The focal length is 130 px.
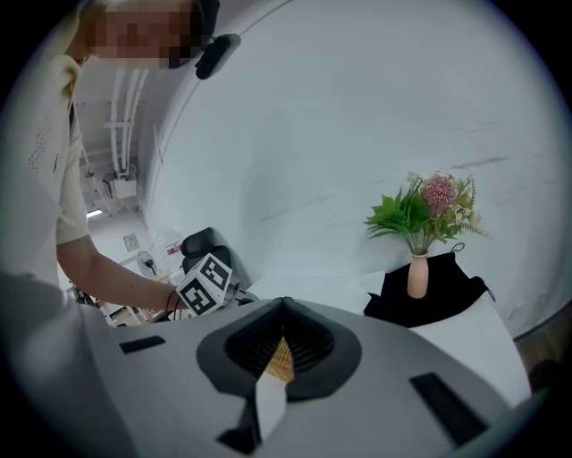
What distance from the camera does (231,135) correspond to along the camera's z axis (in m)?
0.56

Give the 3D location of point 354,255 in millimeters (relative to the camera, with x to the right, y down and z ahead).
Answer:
(247, 88, 447)

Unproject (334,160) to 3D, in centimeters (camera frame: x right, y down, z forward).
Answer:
(15.9, -22.7, 39.2)

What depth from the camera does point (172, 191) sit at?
1.13 m

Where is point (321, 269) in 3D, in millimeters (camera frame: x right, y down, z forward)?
(148, 161, 533)

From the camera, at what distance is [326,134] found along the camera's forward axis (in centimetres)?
37.5

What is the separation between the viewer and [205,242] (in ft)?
2.76

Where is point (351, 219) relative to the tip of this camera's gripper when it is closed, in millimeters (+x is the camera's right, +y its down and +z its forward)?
(228, -90, 314)

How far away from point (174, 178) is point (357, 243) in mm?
1542

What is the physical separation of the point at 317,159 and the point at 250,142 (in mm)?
319

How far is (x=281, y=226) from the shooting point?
0.57 meters

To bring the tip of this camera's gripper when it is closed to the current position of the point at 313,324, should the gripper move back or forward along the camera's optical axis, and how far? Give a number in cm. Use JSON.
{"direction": "back", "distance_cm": 3.6}

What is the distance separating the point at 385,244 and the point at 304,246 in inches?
11.81

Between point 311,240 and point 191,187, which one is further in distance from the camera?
point 191,187

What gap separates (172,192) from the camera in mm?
1137

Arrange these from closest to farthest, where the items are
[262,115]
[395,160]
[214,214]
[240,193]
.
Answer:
1. [395,160]
2. [262,115]
3. [240,193]
4. [214,214]

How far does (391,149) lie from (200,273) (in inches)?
21.28

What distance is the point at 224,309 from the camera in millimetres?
199

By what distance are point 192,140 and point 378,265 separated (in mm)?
1280

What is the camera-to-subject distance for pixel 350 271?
0.47m

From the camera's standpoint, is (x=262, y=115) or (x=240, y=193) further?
(x=240, y=193)

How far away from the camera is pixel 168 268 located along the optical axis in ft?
3.90

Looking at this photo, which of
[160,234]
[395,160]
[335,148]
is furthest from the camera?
[160,234]

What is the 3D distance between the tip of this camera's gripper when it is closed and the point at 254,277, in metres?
0.74

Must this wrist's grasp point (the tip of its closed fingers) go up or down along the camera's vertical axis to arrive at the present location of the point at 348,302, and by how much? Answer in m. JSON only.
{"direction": "down", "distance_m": 0.160}

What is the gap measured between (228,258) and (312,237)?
557mm

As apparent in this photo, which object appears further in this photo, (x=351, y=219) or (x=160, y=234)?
(x=160, y=234)
